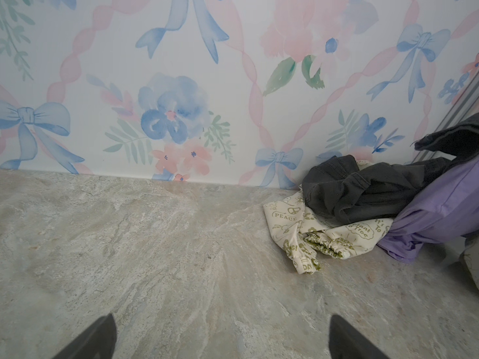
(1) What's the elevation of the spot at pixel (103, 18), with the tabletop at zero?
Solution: Its height is 26.8 centimeters.
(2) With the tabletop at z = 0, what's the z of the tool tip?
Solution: I'd estimate 19.5 centimeters.
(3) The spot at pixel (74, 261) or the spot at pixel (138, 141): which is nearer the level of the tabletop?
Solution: The spot at pixel (74, 261) is lower.
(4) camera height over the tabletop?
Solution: It's 28.9 centimeters up.
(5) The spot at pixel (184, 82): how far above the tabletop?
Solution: Its height is 20.0 centimeters.
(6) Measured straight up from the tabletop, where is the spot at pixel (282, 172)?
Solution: Its height is 2.8 centimeters.
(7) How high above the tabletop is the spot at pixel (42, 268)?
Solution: Its height is 0.0 centimeters.
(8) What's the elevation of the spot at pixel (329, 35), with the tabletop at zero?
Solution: It's 33.8 centimeters up.
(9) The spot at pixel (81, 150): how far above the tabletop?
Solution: Its height is 3.6 centimeters.
